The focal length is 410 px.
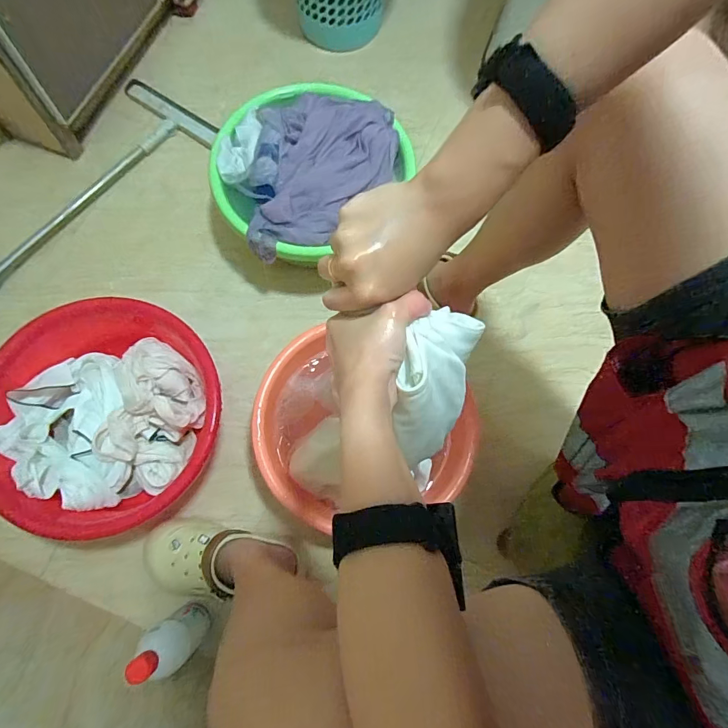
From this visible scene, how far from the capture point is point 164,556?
0.59m

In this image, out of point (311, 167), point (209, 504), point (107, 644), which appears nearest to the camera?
point (107, 644)

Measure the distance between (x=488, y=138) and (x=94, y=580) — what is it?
0.79m

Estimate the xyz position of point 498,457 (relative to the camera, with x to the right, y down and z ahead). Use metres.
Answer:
(0.243, 0.173, 0.746)

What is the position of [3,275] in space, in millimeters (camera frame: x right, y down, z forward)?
(-702, -169, 774)

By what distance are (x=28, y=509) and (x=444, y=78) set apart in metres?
1.24

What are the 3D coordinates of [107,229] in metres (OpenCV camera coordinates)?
(-0.534, -0.275, 0.843)

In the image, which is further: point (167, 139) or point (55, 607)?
point (167, 139)

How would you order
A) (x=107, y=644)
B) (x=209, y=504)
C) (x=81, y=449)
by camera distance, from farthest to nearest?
1. (x=209, y=504)
2. (x=81, y=449)
3. (x=107, y=644)

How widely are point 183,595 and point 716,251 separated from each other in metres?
1.50

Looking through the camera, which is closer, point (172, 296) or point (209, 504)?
point (209, 504)

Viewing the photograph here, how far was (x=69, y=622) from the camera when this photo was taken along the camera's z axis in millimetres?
520

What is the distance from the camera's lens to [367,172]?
0.75m

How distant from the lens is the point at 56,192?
0.88 meters

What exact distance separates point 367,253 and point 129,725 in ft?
1.71

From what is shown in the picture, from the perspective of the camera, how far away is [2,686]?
1.192ft

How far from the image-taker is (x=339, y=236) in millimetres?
299

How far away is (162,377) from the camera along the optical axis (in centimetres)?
64.7

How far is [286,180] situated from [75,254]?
1.495 feet

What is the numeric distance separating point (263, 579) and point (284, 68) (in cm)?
112.5

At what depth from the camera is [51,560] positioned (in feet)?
2.04

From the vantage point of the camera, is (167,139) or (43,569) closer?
(43,569)

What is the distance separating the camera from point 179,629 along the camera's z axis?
505 mm
